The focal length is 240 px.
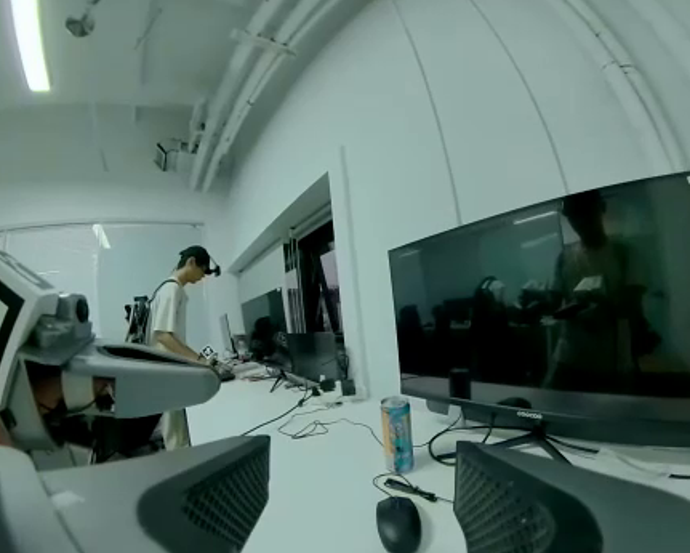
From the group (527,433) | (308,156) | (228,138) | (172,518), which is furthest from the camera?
(228,138)

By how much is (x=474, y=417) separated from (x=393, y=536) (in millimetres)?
382

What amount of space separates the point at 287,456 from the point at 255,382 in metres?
0.843

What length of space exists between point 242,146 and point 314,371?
102.51 inches

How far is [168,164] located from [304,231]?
2.213 meters

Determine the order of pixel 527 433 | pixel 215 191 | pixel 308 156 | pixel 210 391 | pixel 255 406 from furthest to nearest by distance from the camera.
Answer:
1. pixel 215 191
2. pixel 308 156
3. pixel 255 406
4. pixel 527 433
5. pixel 210 391

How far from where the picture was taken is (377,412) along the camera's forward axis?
0.658 m

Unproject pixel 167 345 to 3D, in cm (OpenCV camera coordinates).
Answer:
(-97.1, 33.5, 111.3)

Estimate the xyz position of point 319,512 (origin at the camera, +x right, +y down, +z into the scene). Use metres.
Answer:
(-0.047, 0.371, 0.274)

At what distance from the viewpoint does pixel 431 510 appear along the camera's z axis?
0.800ft

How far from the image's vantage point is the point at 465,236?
432 mm

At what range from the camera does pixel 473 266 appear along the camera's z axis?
417mm

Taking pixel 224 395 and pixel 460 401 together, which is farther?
pixel 224 395

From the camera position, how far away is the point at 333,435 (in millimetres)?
546

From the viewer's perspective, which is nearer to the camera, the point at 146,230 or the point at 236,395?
the point at 236,395

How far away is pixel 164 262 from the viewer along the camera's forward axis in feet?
8.014

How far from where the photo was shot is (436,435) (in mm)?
460

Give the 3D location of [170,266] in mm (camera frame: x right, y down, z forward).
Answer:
(-1983, -173, 2470)

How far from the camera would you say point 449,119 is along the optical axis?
0.690 m

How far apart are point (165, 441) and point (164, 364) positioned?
145.4 centimetres

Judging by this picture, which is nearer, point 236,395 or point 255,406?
point 255,406

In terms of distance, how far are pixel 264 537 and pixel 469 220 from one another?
834mm

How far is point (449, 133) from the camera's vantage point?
69.1 cm
